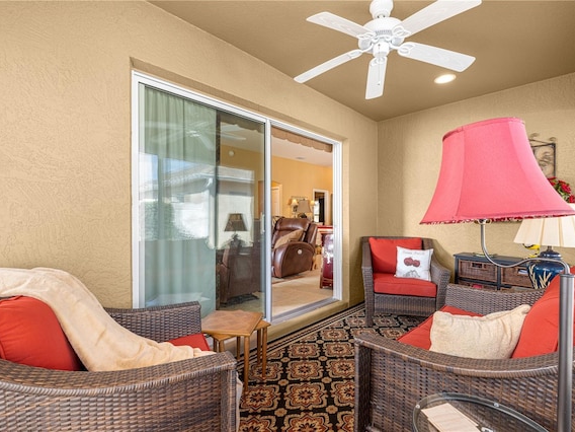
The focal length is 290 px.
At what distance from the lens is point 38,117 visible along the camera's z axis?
150cm

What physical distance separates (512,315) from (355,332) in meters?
1.84

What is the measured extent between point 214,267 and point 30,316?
1.43m

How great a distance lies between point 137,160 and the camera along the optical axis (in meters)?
1.97

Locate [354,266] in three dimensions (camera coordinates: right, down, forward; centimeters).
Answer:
(88, 65, 371)

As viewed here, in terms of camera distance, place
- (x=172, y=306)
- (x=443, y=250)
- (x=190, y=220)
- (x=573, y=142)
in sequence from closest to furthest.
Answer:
(x=172, y=306), (x=190, y=220), (x=573, y=142), (x=443, y=250)

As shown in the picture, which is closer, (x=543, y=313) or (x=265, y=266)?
(x=543, y=313)

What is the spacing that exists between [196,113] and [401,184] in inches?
111

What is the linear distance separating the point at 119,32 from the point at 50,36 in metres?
0.37

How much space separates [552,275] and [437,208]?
7.76ft

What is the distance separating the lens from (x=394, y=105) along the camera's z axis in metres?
3.55

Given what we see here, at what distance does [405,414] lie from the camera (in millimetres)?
1118

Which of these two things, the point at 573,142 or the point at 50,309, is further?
the point at 573,142

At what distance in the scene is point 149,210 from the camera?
204 cm

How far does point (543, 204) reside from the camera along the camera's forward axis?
596 millimetres

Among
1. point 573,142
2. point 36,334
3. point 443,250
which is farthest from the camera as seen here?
point 443,250

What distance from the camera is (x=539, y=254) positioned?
2.52m

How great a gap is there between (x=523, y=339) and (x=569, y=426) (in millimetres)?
465

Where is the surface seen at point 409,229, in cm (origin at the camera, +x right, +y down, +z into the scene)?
(167, 19, 384)

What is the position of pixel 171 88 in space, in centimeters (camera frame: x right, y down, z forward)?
(-85, -93, 214)

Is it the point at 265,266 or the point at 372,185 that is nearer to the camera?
the point at 265,266

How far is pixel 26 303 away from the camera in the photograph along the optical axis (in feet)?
3.39

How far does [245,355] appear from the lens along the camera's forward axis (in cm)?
189
